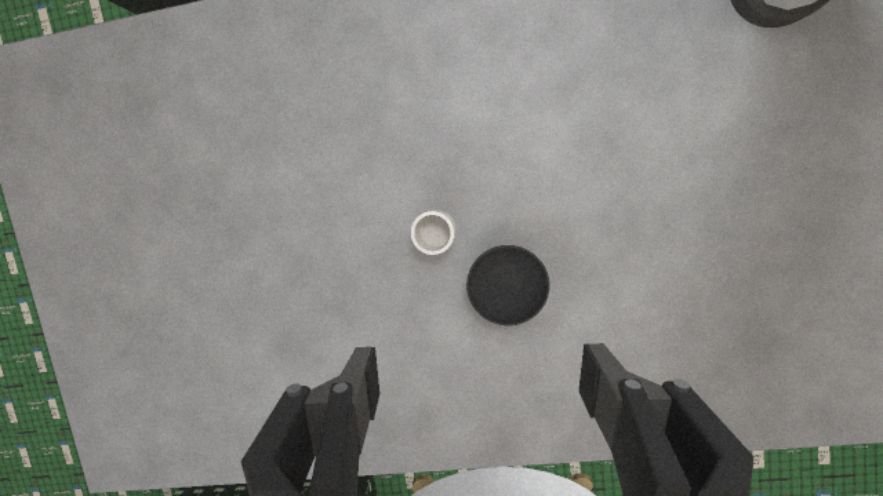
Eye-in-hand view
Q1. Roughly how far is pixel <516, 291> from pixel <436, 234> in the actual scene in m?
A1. 0.11 m

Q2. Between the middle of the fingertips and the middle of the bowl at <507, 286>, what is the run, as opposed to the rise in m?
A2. 0.04 m

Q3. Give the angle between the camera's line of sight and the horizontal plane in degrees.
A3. 80°

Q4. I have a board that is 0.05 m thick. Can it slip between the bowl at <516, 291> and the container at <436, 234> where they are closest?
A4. no

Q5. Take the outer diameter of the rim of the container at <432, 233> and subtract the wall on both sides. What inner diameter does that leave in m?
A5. 0.04 m

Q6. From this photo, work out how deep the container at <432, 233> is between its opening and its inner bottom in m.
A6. 0.03 m

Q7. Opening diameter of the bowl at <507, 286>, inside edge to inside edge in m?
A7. 0.08 m

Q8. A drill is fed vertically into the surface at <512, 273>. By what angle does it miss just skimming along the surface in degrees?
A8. 88°

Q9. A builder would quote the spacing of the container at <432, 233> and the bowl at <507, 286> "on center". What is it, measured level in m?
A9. 0.09 m

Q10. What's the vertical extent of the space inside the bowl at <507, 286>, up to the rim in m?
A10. 0.03 m

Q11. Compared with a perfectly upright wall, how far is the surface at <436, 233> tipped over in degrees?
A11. 90°

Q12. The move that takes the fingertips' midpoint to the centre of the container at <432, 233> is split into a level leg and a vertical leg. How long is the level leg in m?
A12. 0.06 m

